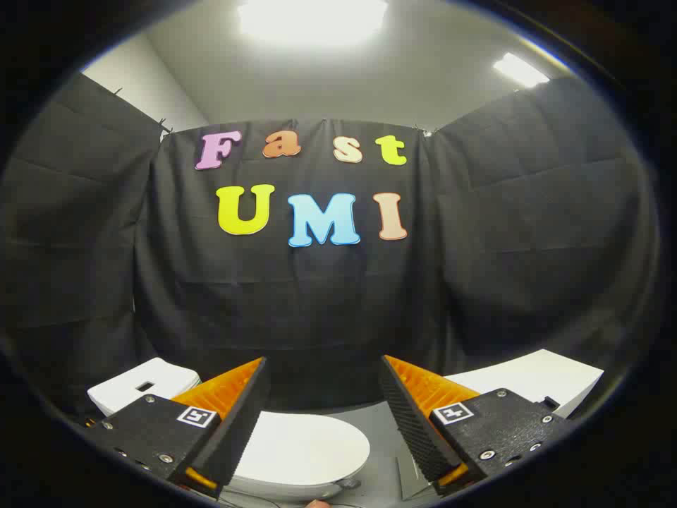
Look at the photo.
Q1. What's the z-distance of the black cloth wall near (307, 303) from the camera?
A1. 107.8cm

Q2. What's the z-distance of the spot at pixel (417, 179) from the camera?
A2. 136.7cm

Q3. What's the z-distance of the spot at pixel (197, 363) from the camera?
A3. 91.1cm

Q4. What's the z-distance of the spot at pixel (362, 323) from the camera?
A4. 111.2cm

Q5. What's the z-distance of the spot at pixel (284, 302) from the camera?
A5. 106.0cm

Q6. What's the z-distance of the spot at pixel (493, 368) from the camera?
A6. 44.3cm

